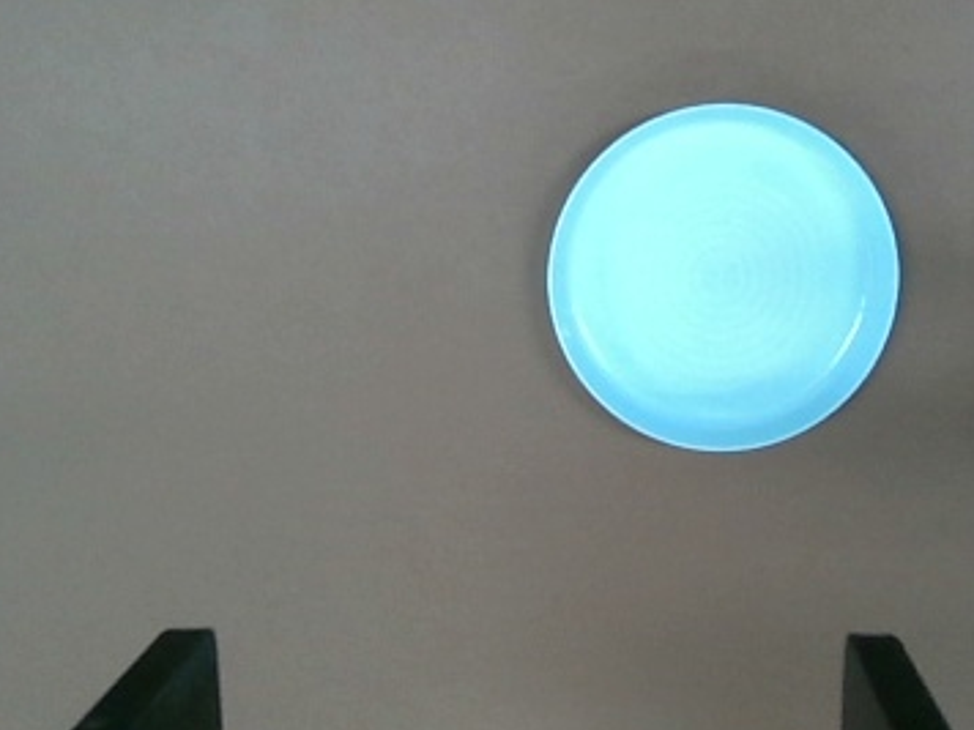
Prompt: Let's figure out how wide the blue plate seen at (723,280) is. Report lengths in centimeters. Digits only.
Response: 18.6

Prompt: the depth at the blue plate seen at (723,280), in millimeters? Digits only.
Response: 576

